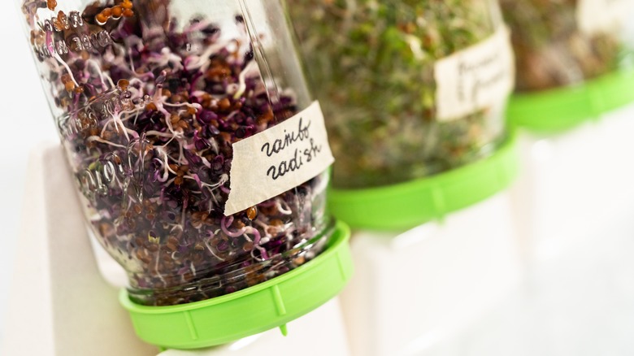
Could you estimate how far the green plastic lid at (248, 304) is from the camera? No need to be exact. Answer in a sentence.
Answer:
In camera coordinates, the green plastic lid at (248, 304) has a depth of 16 in.
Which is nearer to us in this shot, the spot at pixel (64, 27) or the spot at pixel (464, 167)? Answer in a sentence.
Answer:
In the comparison between the spot at pixel (64, 27) and the spot at pixel (464, 167), the closer to the camera is the spot at pixel (64, 27).
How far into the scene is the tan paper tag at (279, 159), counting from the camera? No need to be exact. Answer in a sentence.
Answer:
The tan paper tag at (279, 159) lies at roughly 16 in from the camera.
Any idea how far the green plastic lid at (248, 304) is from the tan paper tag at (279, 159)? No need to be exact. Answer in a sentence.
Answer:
The direct distance between the green plastic lid at (248, 304) and the tan paper tag at (279, 159) works out to 2 in.
